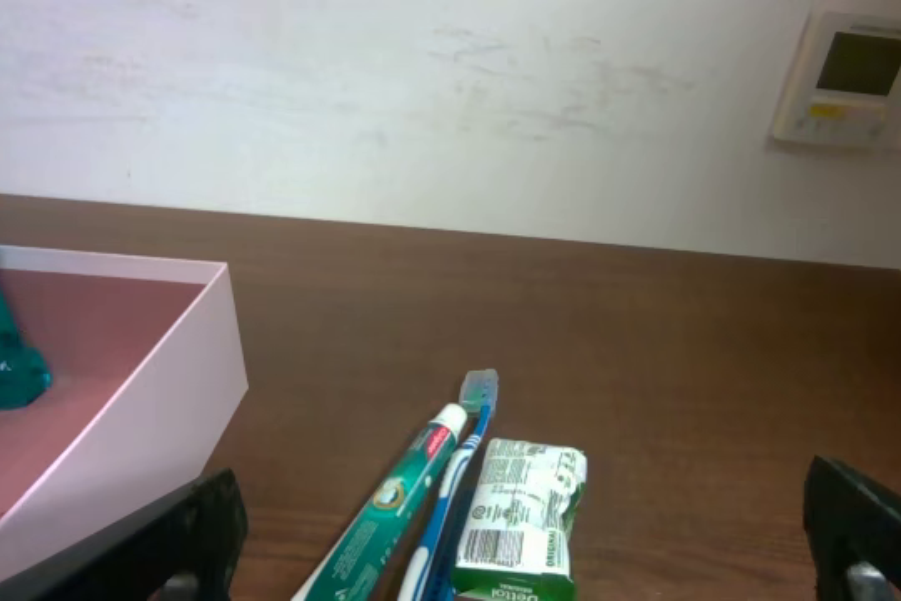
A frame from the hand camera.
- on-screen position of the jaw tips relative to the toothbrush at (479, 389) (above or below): below
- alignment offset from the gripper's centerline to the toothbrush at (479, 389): left 1.7 cm, down 13.5 cm
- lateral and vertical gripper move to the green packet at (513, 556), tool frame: right 0.4 cm, down 12.9 cm
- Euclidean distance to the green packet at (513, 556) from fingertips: 16.1 cm
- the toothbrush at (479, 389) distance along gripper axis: 23.2 cm
